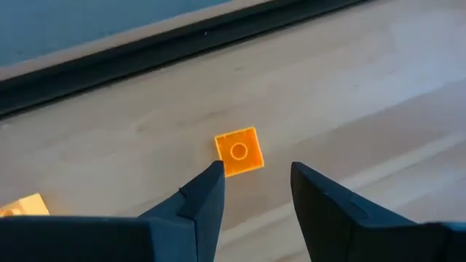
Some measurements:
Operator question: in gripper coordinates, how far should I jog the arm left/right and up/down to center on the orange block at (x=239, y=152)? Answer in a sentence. The alignment correction needed for the orange block at (x=239, y=152) in the gripper's own frame is 0.7 cm left and 2.5 cm down.
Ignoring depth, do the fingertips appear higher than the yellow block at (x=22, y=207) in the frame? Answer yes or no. Yes.
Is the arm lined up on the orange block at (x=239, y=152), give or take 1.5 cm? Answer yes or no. No
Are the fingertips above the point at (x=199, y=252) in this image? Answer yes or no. Yes.
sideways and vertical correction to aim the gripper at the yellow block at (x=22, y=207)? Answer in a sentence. The offset is 15.5 cm left and 4.7 cm down.
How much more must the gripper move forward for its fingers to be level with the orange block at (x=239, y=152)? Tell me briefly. Approx. 7.9 cm.
